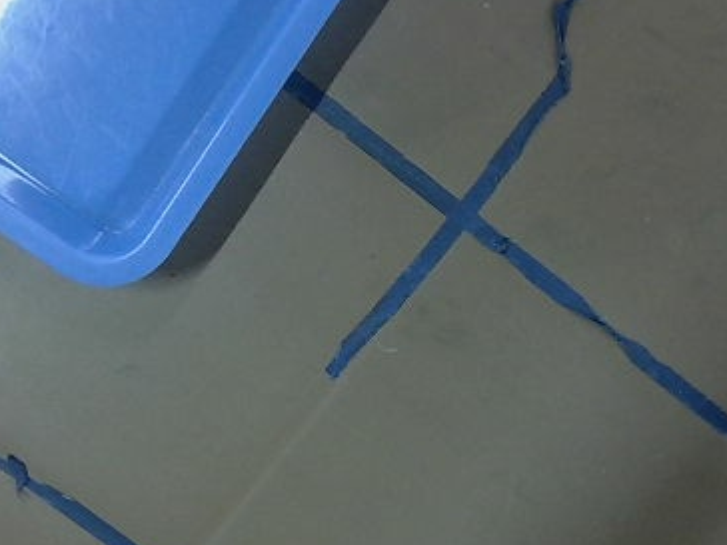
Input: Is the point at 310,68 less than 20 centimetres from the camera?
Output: no
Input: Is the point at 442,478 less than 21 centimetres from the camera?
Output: no
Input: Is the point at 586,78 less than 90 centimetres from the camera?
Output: yes
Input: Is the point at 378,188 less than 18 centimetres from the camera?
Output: no
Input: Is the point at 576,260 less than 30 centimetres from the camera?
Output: no
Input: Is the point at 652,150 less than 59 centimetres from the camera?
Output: yes
